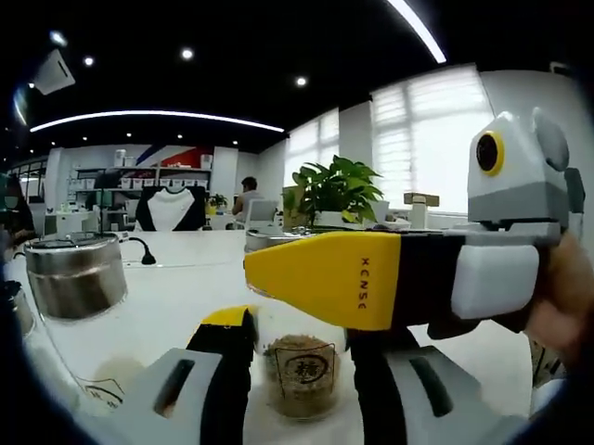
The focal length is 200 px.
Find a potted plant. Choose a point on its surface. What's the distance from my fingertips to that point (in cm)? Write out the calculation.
Where the fingertips would meet: at (299, 296), depth ≈ 12.4 cm
Potted plant: at (339, 192), depth ≈ 72.2 cm
Ahead = object depth - fingertip depth = 72.2 - 12.4 = 59.8 cm
Right of the fingertips ≈ 13.7 cm
Down from the fingertips ≈ -16.0 cm
Total distance = √(ahead² + right² + down²) = √(59.8² + 13.7² + (-16.0)²) = 63.4 cm
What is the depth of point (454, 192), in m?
1.55
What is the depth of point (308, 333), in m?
0.08
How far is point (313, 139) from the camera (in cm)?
341.6
